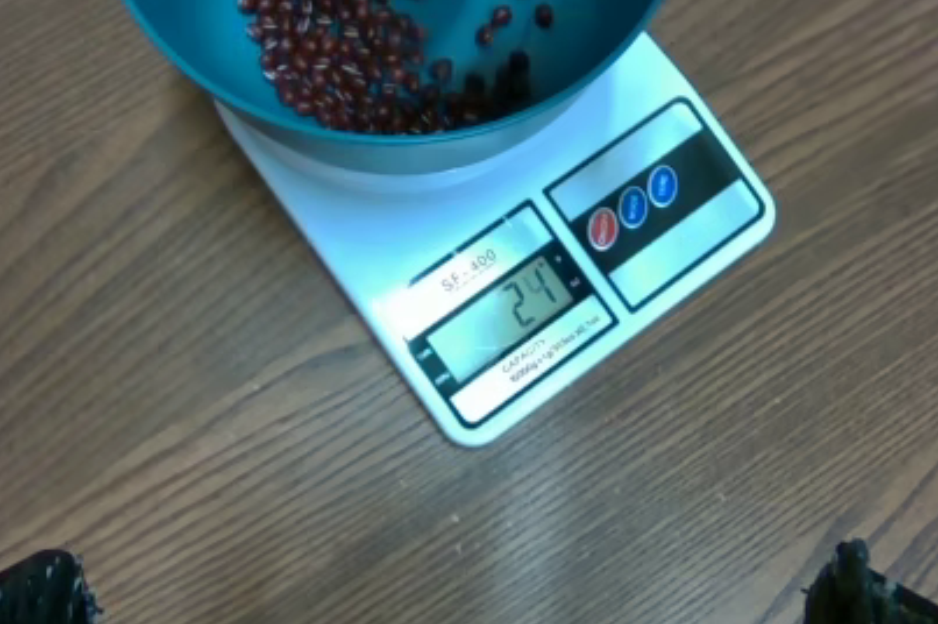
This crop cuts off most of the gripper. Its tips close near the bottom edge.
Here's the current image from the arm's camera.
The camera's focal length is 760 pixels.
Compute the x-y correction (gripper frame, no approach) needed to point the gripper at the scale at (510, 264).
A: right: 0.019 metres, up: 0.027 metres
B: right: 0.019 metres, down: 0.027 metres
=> B: right: 0.019 metres, down: 0.027 metres
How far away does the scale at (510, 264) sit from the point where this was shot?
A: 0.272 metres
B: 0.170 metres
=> A: 0.272 metres
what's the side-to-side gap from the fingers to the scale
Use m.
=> Right: 0.019 metres.
